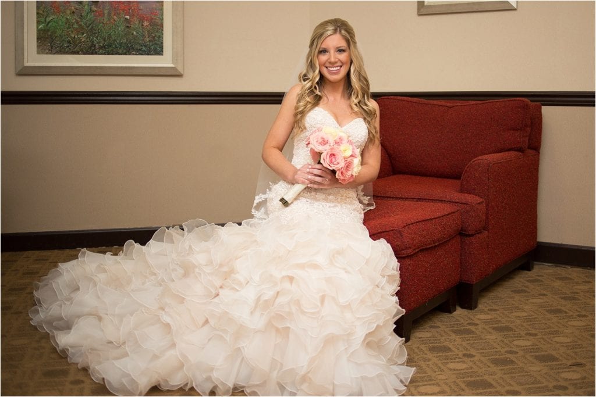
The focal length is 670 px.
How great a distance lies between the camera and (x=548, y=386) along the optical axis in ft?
9.59

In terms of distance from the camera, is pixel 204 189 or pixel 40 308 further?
pixel 204 189

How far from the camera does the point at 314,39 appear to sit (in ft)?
11.7

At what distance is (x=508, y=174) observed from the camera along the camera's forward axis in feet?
14.3

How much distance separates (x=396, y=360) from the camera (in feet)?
9.77

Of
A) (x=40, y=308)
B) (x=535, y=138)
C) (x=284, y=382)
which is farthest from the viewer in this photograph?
(x=535, y=138)

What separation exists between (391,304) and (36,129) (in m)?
3.28

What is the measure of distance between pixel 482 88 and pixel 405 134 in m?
0.74

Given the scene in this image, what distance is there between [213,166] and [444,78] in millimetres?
1979

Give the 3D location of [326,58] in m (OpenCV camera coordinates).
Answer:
(0.15, -0.74, 3.56)

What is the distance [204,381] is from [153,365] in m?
0.22

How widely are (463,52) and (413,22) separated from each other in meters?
0.49

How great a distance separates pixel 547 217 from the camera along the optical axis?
5.00 metres

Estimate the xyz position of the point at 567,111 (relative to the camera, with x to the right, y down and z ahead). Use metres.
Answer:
(1.93, -0.62, 4.83)

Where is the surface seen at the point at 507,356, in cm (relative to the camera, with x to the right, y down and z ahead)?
(101, 76, 327)

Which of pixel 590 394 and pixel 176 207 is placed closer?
pixel 590 394

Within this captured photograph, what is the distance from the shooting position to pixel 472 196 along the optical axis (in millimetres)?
4074

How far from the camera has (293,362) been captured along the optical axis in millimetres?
2711

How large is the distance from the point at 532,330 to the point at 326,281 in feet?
4.66

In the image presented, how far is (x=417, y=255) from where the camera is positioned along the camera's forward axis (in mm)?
3459

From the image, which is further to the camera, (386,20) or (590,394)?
(386,20)

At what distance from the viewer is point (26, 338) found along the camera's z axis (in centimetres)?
333

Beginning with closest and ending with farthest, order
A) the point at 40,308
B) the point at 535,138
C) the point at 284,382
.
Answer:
the point at 284,382 < the point at 40,308 < the point at 535,138
